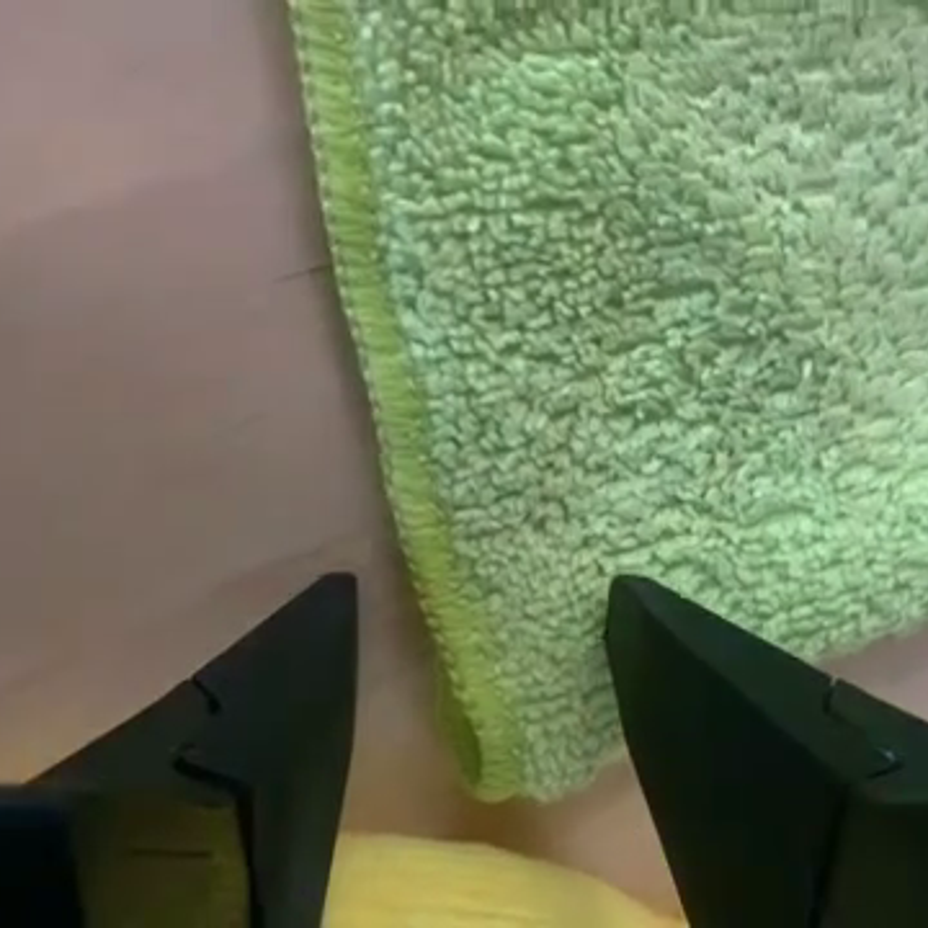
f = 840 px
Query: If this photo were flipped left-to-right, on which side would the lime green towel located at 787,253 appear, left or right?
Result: left
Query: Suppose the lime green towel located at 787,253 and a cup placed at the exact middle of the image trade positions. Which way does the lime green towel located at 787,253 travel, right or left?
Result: left
